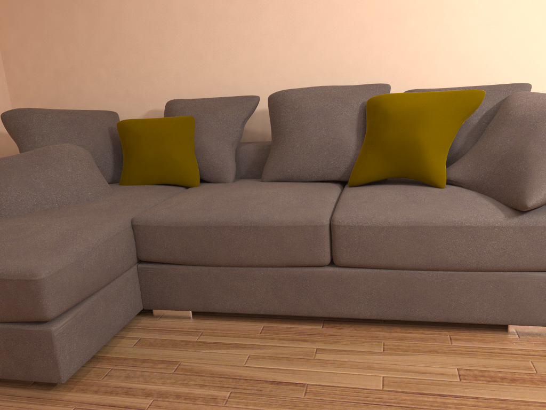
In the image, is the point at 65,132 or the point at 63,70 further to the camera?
the point at 63,70

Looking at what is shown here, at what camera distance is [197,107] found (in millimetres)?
3224

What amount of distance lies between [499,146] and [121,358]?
77.7 inches

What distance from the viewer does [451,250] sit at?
6.61ft

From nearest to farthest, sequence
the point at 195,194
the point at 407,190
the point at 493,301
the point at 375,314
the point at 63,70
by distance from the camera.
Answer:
the point at 493,301 < the point at 375,314 < the point at 407,190 < the point at 195,194 < the point at 63,70

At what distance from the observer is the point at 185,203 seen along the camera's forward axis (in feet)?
8.18

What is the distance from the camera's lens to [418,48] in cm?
318

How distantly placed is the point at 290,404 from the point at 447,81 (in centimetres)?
241

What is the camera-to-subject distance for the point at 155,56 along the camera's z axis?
3617 mm

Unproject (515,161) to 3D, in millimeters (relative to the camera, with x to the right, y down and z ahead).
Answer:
(1052, -188, 2049)

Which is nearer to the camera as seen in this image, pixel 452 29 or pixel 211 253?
pixel 211 253

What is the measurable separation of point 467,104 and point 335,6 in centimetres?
133

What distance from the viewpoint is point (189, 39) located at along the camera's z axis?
11.6 feet

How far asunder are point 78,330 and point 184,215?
693mm

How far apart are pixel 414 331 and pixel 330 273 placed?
46 centimetres

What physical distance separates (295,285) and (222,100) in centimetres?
155

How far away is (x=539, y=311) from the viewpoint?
201cm

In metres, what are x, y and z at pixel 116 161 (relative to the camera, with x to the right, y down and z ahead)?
(-1.08, -0.30, 3.27)

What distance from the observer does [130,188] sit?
2951 mm

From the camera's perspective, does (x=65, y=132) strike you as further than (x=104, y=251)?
Yes

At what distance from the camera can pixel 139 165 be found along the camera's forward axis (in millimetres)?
3026

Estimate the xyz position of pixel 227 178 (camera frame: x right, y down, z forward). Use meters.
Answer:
(-0.29, -0.17, 3.02)

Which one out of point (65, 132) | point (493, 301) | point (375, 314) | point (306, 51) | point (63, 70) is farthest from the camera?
point (63, 70)
